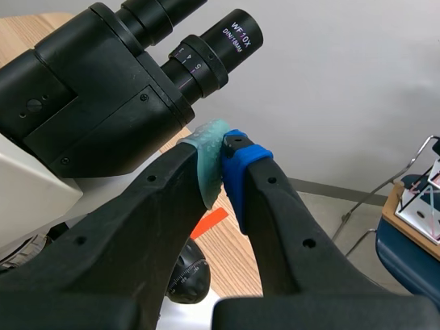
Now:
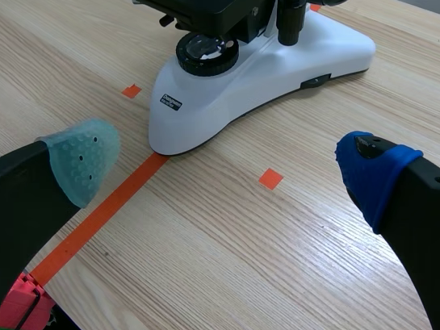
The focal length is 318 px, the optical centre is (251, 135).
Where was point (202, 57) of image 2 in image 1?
out of view
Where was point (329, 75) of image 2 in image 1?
out of view
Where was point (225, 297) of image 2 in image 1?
out of view
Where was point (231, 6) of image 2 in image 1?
out of view
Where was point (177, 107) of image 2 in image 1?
out of view
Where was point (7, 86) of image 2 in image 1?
out of view
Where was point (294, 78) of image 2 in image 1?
out of view
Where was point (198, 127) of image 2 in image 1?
out of view
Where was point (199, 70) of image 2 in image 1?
out of view
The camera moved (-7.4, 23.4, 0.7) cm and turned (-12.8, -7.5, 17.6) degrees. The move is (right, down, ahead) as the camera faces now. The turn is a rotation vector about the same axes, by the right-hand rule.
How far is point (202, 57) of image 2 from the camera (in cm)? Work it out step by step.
In image 1: out of view, so can't triangulate
Depth by eye: about 31.7 cm
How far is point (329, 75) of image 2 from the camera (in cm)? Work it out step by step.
In image 1: out of view, so can't triangulate
Depth by eye: about 39.0 cm
